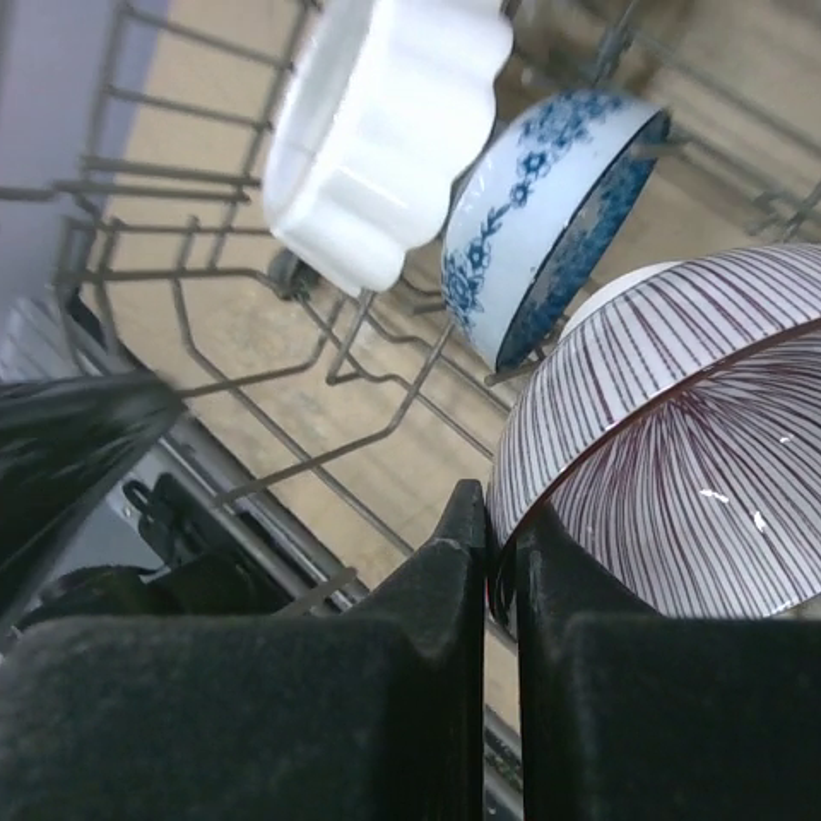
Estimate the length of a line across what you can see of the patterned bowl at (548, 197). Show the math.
True size ≈ 9.5 cm
Opposite edges: (461, 328), (615, 94)
Size in pixels = √((615 − 461)² + (328 − 94)²) = 280 px
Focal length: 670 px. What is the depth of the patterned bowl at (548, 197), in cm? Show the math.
Distance from the camera = focal length × true size ÷ size in pixels = 670 × 9.5 ÷ 280 = 22.7 cm
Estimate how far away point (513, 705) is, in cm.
41.9
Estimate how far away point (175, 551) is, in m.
0.517
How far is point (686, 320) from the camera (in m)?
0.107
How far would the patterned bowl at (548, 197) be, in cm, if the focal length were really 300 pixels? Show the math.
Distance from the camera = focal length × true size ÷ size in pixels = 300 × 9.5 ÷ 280 = 10.2 cm
